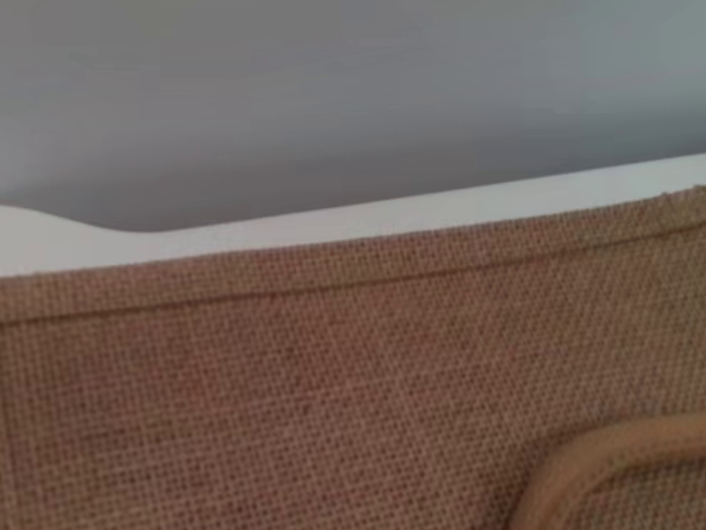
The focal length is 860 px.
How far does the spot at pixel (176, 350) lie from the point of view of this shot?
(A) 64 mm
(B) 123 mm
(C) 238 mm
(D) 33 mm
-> (C)
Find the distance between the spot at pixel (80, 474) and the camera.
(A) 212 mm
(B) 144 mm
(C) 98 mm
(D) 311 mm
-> (A)
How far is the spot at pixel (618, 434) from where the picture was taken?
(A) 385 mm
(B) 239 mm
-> (B)
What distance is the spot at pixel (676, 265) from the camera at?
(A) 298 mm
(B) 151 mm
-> (A)
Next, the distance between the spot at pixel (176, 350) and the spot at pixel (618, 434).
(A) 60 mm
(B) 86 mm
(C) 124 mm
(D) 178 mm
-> (C)
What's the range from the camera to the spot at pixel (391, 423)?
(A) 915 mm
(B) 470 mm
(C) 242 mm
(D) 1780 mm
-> (C)
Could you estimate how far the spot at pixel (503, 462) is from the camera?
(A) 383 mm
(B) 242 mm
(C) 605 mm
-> (B)
